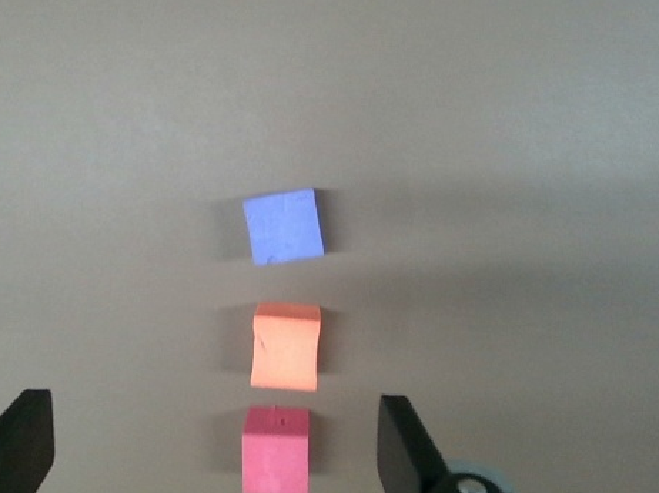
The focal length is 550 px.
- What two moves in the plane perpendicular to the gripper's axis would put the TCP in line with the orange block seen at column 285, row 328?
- 40 mm to the right, then 65 mm down.
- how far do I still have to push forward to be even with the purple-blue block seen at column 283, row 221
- 317 mm.
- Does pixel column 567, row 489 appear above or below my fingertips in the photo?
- Below.
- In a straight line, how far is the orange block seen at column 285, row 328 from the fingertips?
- 330 mm.
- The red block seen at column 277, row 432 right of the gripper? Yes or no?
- Yes.
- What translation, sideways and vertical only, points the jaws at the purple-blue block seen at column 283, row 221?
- 37 mm to the right, then 31 mm up.
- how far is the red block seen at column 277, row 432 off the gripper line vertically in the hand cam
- 165 mm down.
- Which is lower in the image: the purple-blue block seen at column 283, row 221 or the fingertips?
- The fingertips.
